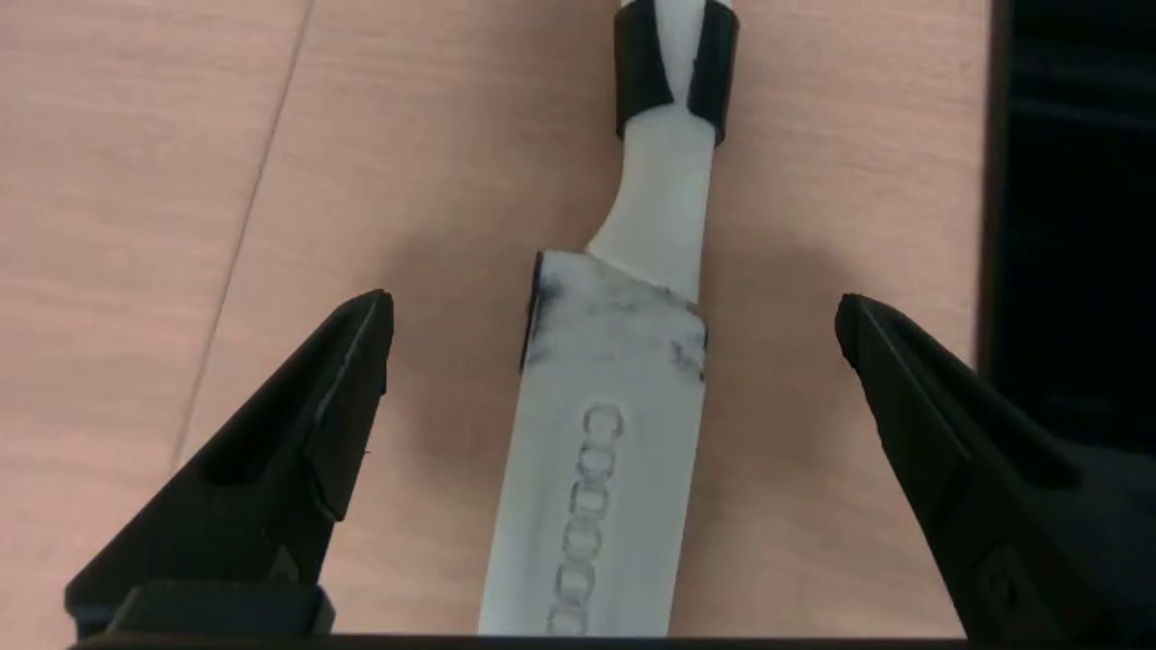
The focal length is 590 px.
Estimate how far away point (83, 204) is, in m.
0.178
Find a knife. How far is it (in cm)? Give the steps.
Position in the image: (607, 417)
Endpoints: (531, 305), (704, 332)
Size in the image = sqrt((704 - 531)^2 + (332 - 305)^2) = 175 px
Actual size ≈ 4.3 cm
Distance from the camera = focal length * actual size / size in the image = 590 * 4.3 / 175 = 14.5 cm
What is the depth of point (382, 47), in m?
0.190
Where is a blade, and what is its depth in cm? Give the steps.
Position in the image: (600, 466)
Endpoints: (513, 440), (691, 469)
Size in the image = sqrt((691 - 513)^2 + (469 - 440)^2) = 180 px
Actual size ≈ 4.2 cm
Distance from the camera = focal length * actual size / size in the image = 590 * 4.2 / 180 = 13.8 cm
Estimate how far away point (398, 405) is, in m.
0.164
